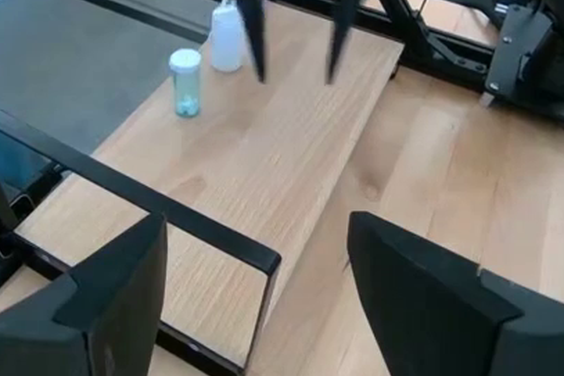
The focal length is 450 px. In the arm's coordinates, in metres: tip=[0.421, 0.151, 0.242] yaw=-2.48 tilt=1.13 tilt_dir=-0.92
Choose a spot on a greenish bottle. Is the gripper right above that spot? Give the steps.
Greenish bottle: at (184, 83)
Spot straight below the gripper: below the picture
Gap right in the picture ~ -0.045 m
Gap up in the picture ~ 0.259 m
Picture right, in the arm's axes = (cos(yaw), sin(yaw)) = (cos(-2.48), sin(-2.48)) = (-0.789, -0.614)
Picture up, in the arm's axes = (-sin(yaw), cos(yaw)) = (0.614, -0.789)
Move = gap right * picture right + gap up * picture up = -0.045 * (-0.789, -0.614) + 0.259 * (0.614, -0.789) = (0.195, -0.177) m
Goal = tip + move = (0.421, 0.151) + (0.195, -0.177) = (0.616, -0.026) m
Length of the move = sqrt(0.195**2 + (-0.177)**2) = 0.263 m
Lined up (within 0.02 m)? 0.263 >= 0.02, so no
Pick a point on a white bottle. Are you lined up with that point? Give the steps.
White bottle: at (226, 35)
Spot straight below the gripper: below the picture
Gap right in the picture ~ -0.008 m
Gap up in the picture ~ 0.336 m
Picture right, in the arm's axes = (cos(yaw), sin(yaw)) = (cos(-2.48), sin(-2.48)) = (-0.789, -0.614)
Picture up, in the arm's axes = (-sin(yaw), cos(yaw)) = (0.614, -0.789)
Move = gap right * picture right + gap up * picture up = -0.008 * (-0.789, -0.614) + 0.336 * (0.614, -0.789) = (0.213, -0.260) m
Goal = tip + move = (0.421, 0.151) + (0.213, -0.260) = (0.634, -0.109) m
Length of the move = sqrt(0.213**2 + (-0.260)**2) = 0.336 m
Lined up (within 0.02 m)? 0.336 >= 0.02, so no
